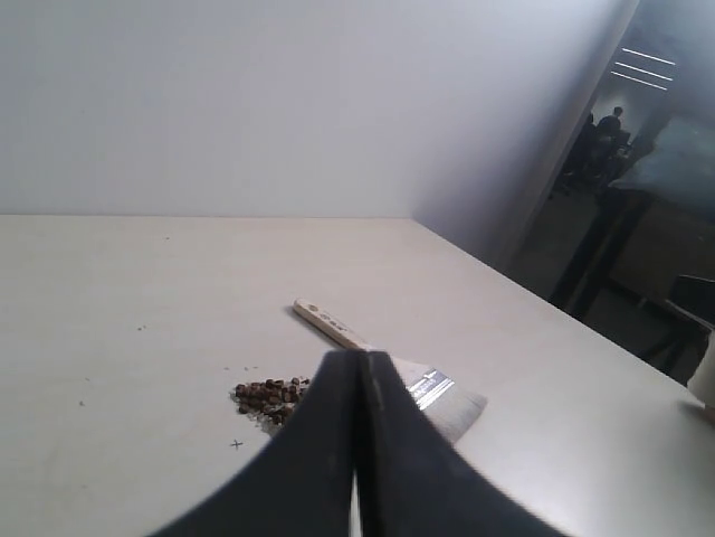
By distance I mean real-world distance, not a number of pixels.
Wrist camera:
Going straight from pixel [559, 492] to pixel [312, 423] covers 0.48 m.
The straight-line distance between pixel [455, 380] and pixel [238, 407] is 0.26 m.
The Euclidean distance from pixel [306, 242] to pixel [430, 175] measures 0.38 m.
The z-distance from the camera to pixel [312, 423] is 0.09 m.
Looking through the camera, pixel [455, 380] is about 0.60 m away.
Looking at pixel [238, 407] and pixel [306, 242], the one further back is pixel [306, 242].
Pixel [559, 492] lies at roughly 0.49 m from the camera.
